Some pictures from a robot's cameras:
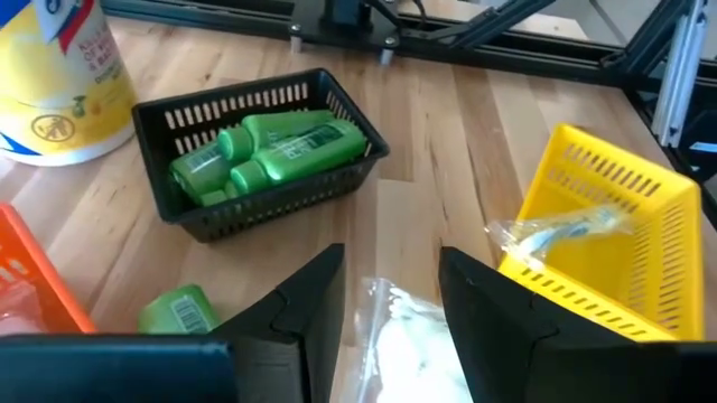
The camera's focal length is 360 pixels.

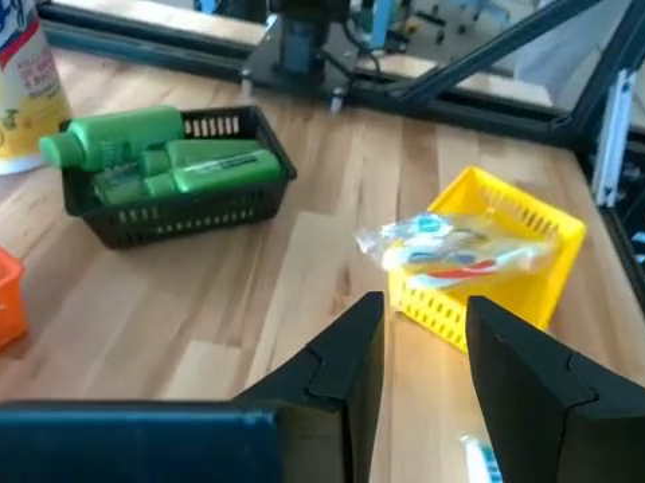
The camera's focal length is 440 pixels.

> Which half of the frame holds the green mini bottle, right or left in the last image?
Left.
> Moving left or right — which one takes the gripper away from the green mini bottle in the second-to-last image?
Right.
